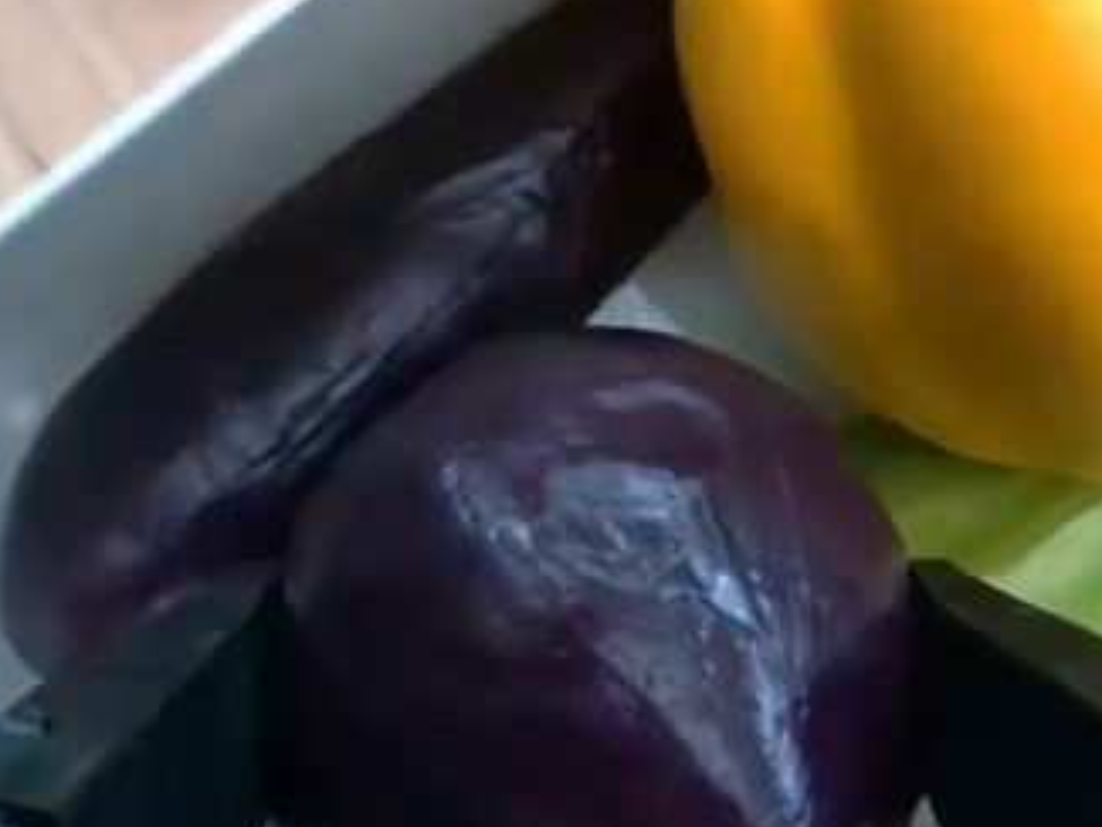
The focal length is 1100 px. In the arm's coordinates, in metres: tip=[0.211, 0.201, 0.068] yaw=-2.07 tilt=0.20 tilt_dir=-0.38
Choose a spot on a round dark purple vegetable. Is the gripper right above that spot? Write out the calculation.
Round dark purple vegetable: pixel (595, 662)
Going straight down, the gripper lands at: (619, 617)
Gap right in the image ≈ -0.004 m
Gap up in the image ≈ 0.005 m, ignoring height (the point only appears below the landing spot because of the viewpoint)
Image right, in the arm's axes = (cos(yaw), sin(yaw)) = (cos(-2.07), sin(-2.07)) = (-0.479, -0.878)
Image up, in the arm's axes = (-sin(yaw), cos(yaw)) = (0.878, -0.479)
Move = gap right × image right + gap up × image up = -0.004 × (-0.479, -0.878) + 0.005 × (0.878, -0.479) = (0.006, 0.001) m
New position = tip + move = (0.211, 0.201) + (0.006, 0.001) = (0.217, 0.202) m
Distance to move = √(0.006² + 0.001²) = 0.006 m
Lined up (within 0.02 m)? 0.006 < 0.02, so yes
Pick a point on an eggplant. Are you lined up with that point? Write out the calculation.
Eggplant: pixel (289, 327)
Going straight down, the gripper lands at: (619, 617)
Gap right in the image ≈ -0.039 m
Gap up in the image ≈ 0.027 m
Image right, in the arm's axes = (cos(yaw), sin(yaw)) = (cos(-2.07), sin(-2.07)) = (-0.479, -0.878)
Image up, in the arm's axes = (-sin(yaw), cos(yaw)) = (0.878, -0.479)
Move = gap right × image right + gap up × image up = -0.039 × (-0.479, -0.878) + 0.027 × (0.878, -0.479) = (0.042, 0.021) m
New position = tip + move = (0.211, 0.201) + (0.042, 0.021) = (0.253, 0.222) m
Distance to move = √(0.042² + 0.021²) = 0.047 m
Lined up (within 0.02 m)? 0.047 ≥ 0.02, so no
